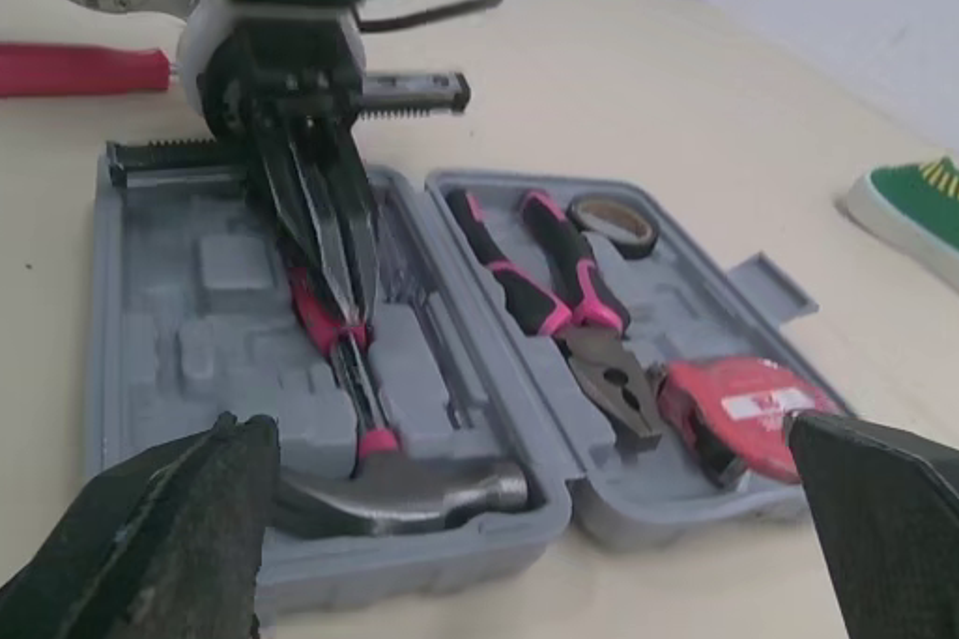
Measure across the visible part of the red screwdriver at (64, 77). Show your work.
Actual size ≈ 2.2 cm
Endpoints: (64, 45), (64, 96)
Size in the image = 96 - 45 = 51 px
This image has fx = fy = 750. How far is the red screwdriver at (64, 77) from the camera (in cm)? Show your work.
Distance = focal length · actual size / size in the image = 750 · 2.2 / 51 = 32.4 cm
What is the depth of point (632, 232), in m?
0.34
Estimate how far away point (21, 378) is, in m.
0.21
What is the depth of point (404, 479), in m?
0.19
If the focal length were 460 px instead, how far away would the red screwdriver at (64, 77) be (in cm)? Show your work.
Distance = focal length · actual size / size in the image = 460 · 2.2 / 51 = 19.8 cm
